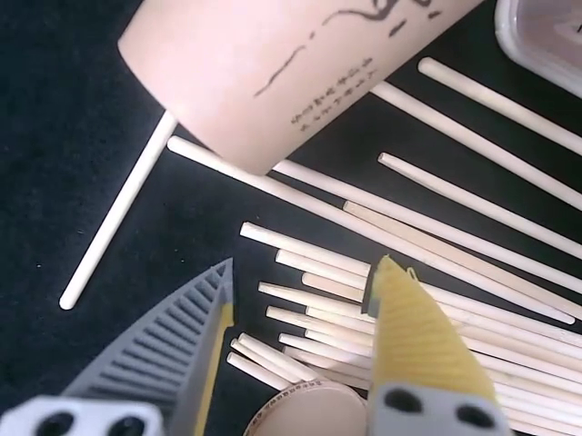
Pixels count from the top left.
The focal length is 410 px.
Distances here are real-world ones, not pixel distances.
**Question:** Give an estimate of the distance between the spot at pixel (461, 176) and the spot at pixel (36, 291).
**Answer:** 18.1 centimeters

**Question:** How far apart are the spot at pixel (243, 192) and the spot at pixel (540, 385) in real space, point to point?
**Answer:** 16.3 centimeters

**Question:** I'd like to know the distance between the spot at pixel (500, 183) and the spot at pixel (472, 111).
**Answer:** 3.2 centimeters

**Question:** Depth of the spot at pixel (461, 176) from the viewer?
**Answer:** 16.6 centimeters

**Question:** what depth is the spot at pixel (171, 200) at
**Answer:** 16.5 centimeters

